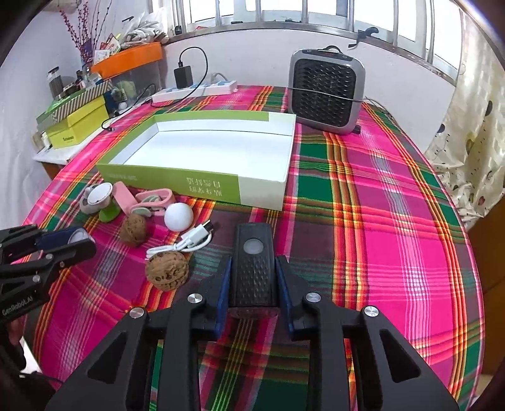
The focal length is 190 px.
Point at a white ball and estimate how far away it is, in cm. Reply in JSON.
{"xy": [179, 217], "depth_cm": 15.0}
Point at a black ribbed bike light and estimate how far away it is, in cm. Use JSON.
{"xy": [253, 265], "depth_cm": 11.2}
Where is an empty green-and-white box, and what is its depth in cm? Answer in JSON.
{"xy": [201, 186], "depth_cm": 17.1}
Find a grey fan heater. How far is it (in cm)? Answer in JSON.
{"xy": [327, 91], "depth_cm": 22.6}
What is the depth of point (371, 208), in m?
0.172
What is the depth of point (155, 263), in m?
0.116
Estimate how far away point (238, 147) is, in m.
0.244
